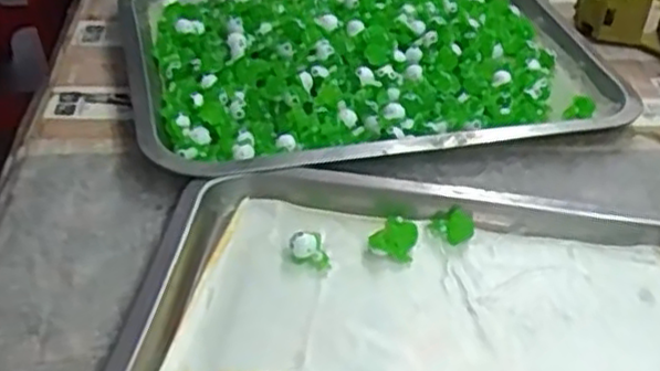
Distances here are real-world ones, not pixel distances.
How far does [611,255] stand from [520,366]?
0.101 m

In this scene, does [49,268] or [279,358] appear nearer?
[279,358]

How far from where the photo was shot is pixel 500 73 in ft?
1.835

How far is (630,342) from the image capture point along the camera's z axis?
41.2 centimetres

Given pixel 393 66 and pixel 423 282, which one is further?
pixel 393 66

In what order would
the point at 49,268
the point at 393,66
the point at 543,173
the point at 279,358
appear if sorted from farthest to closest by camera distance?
the point at 393,66, the point at 543,173, the point at 49,268, the point at 279,358

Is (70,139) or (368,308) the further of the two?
(70,139)

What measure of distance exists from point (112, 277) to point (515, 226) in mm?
230

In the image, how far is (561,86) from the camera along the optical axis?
58.4cm

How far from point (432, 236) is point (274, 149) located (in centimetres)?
11.6

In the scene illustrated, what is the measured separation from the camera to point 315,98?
534 millimetres

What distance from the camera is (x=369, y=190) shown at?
48.0cm

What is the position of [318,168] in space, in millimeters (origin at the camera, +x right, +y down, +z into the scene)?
(-7, -10, 488)

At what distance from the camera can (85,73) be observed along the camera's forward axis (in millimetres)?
594

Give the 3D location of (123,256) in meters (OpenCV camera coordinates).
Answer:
(-0.112, 0.039, 0.444)

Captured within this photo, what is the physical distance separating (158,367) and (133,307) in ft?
0.150

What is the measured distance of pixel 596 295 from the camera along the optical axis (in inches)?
17.13

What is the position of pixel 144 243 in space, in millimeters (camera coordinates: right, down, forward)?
(-103, 32, 452)

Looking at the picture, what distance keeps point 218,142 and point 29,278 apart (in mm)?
137

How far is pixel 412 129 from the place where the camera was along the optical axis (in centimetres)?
52.7

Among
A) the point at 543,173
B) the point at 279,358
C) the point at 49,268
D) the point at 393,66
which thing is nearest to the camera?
the point at 279,358

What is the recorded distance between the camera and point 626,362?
401 millimetres

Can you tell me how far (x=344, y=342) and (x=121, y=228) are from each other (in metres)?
0.149
